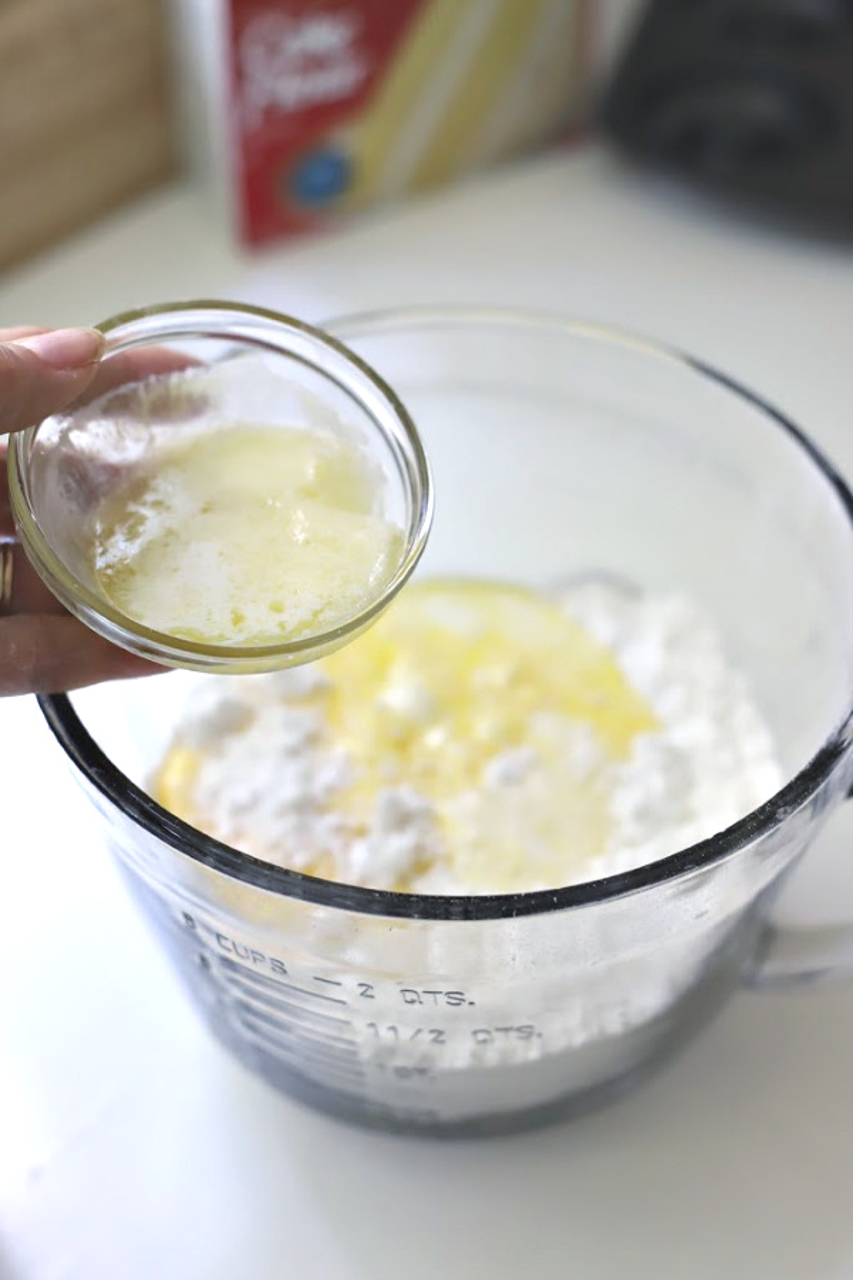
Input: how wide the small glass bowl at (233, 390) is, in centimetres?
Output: I'd say 8.5 centimetres.
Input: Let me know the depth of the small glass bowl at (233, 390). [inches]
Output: The camera is 17.5 inches from the small glass bowl at (233, 390).
